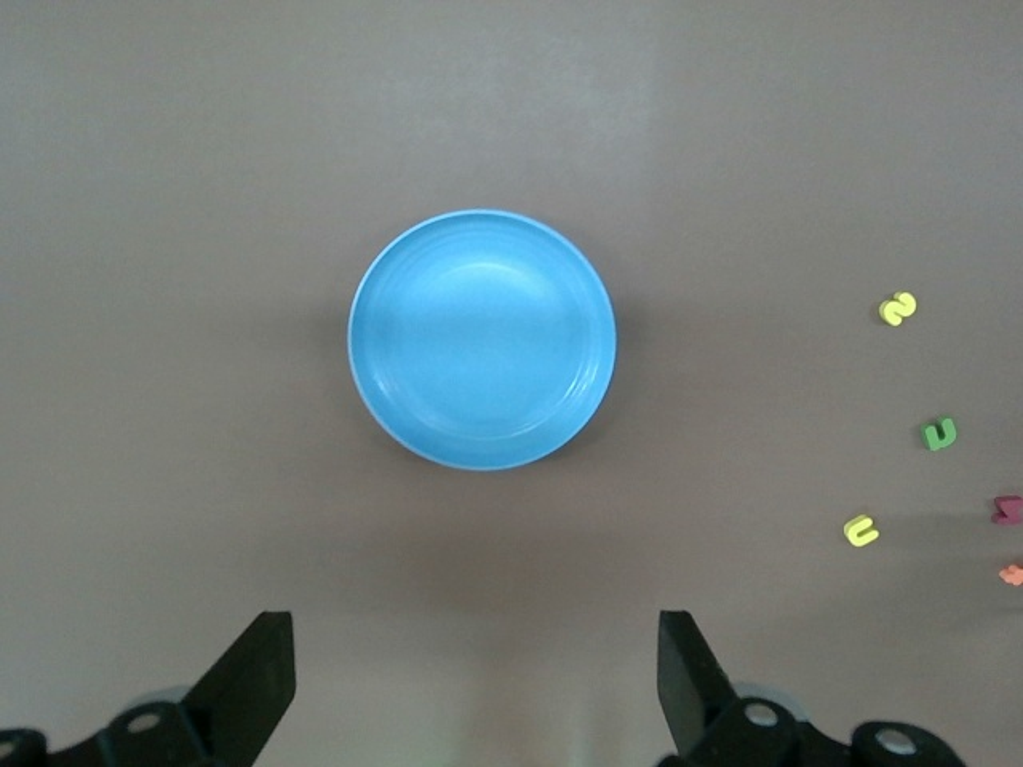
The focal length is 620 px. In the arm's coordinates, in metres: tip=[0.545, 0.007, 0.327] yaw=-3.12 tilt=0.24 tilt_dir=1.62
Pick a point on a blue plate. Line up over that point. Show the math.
Blue plate: pixel (481, 323)
Where the gripper would land: (499, 333)
Gap right in the picture ≈ -0.013 m
Gap up in the picture ≈ 0.007 m
Picture right, in the arm's axes = (cos(yaw), sin(yaw)) = (cos(-3.12), sin(-3.12)) = (-1.000, -0.022)
Picture up, in the arm's axes = (-sin(yaw), cos(yaw)) = (0.022, -1.000)
Move = gap right * picture right + gap up * picture up = -0.013 * (-1.000, -0.022) + 0.007 * (0.022, -1.000) = (0.013, -0.007) m
Target = tip + move = (0.545, 0.007) + (0.013, -0.007) = (0.558, 0.000) m
Distance to move = sqrt(0.013^2 + (-0.007)^2) = 0.015 m
Lined up already (within 0.02 m)? 0.015 < 0.02, so yes
